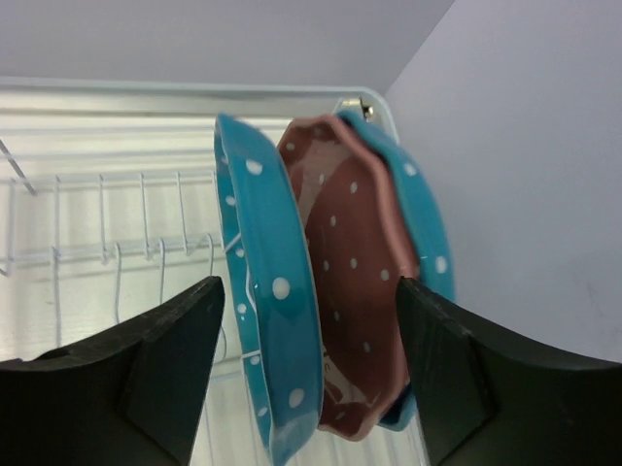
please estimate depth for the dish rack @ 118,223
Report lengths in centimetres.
about 31.7 cm
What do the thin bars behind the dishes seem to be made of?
White-coated metal wire, it seems
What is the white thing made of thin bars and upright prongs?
A dish rack
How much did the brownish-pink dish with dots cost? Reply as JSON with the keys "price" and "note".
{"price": null, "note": "The photo can't show what the dish cost."}
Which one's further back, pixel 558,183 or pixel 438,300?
pixel 558,183
